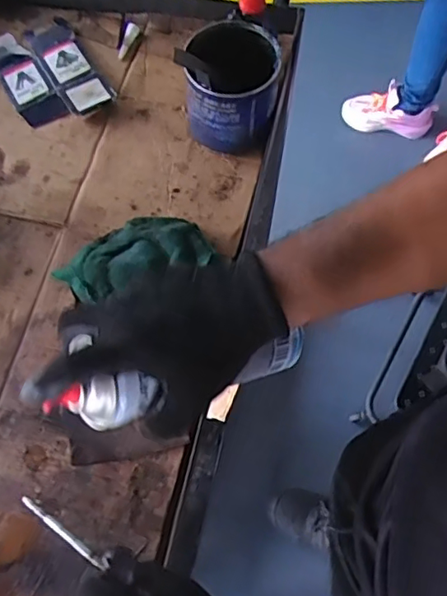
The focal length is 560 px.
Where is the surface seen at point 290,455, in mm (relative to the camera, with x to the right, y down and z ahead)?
(159, 375, 1312)

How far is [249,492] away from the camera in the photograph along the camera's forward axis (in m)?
1.284

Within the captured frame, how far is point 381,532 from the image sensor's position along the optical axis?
50.4 centimetres

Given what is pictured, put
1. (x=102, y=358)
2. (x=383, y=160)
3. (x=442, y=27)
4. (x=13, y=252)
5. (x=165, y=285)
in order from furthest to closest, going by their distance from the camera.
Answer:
(x=383, y=160), (x=442, y=27), (x=13, y=252), (x=165, y=285), (x=102, y=358)

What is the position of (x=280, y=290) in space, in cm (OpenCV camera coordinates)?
(3.7, -0.5, 36.3)

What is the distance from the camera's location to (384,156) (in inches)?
67.96

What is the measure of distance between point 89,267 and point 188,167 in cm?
17.4

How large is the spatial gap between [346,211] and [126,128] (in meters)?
0.389

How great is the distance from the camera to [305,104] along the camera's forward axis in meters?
1.634

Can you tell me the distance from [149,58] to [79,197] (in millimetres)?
210

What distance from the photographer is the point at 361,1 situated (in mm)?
1879

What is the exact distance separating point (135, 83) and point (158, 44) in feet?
0.223

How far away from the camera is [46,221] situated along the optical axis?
62.8 centimetres

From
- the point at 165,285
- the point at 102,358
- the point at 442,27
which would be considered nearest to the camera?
the point at 102,358

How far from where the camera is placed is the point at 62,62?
704 millimetres

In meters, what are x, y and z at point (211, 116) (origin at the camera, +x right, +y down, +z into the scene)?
(-0.013, -0.194, 0.606)

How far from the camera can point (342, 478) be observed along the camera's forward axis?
0.566 meters

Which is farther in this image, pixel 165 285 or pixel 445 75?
pixel 445 75

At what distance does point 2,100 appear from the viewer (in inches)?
27.20

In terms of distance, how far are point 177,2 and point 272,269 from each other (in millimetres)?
517

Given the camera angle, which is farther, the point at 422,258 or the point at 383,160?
the point at 383,160

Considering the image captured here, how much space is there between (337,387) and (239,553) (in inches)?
17.58

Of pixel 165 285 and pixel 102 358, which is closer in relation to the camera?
pixel 102 358
